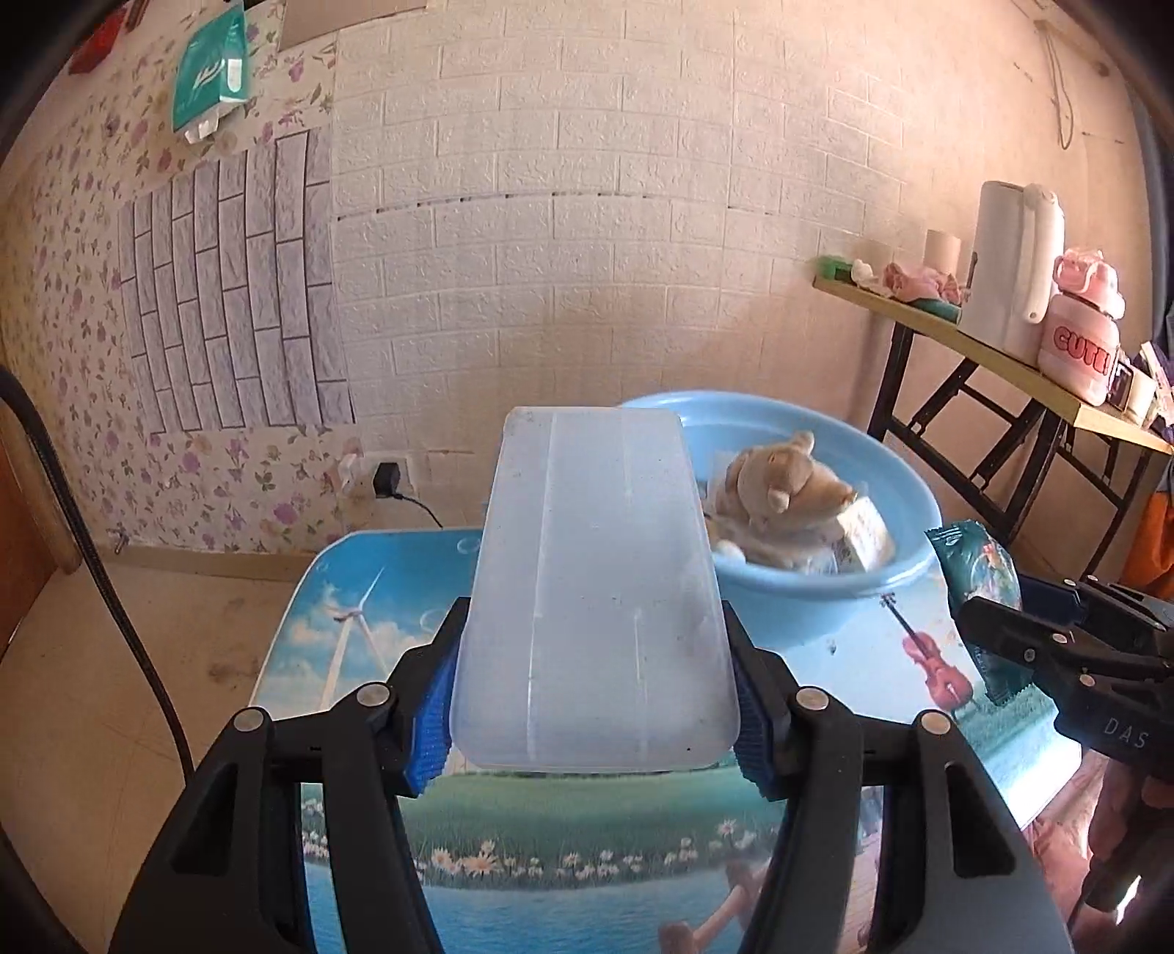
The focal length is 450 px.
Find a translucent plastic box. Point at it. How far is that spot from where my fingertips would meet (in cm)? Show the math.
Where the fingertips would meet: at (589, 608), depth ≈ 13.1 cm
Translucent plastic box: at (593, 660), depth ≈ 9.1 cm
Forward = object depth - fingertip depth = 9.1 - 13.1 = -4.0 cm
Right of the fingertips ≈ 0.1 cm
Down from the fingertips ≈ 0.1 cm
Straight-line distance = √(forward² + right² + down²) = √((-4.0)² + 0.1² + 0.1²) = 4.0 cm
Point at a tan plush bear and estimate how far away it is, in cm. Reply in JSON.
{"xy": [776, 488], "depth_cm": 21.5}
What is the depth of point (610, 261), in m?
0.684
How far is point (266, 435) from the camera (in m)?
0.782
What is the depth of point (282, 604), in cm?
92.7
